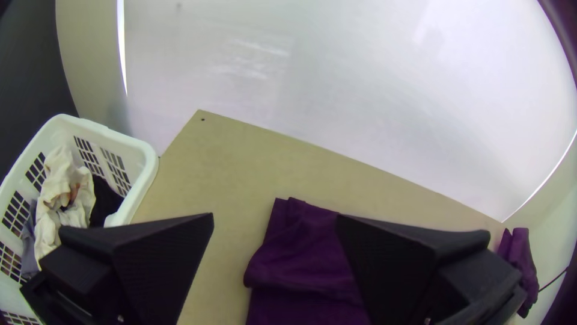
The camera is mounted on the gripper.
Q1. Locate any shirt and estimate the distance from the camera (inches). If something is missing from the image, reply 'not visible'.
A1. [306, 258], 8.9 inches

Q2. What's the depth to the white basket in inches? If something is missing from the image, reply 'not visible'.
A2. 9.7 inches

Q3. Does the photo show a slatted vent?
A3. No

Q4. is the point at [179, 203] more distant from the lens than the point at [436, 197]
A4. No

